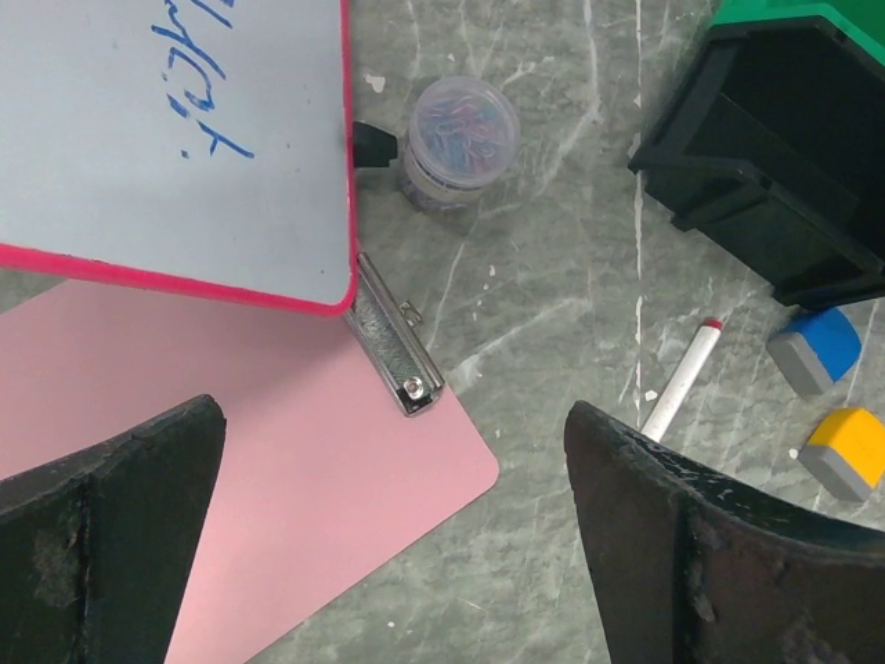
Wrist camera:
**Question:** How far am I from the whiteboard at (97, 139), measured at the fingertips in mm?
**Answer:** 128

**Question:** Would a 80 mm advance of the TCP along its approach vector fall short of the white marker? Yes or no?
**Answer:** yes

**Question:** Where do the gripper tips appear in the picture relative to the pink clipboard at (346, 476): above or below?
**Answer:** above

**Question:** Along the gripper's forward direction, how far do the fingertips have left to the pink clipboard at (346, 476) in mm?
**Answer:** 67

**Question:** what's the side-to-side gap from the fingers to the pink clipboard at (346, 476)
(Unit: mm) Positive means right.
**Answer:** -33

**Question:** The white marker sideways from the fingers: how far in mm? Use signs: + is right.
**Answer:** +194

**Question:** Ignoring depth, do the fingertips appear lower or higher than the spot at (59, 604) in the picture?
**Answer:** higher

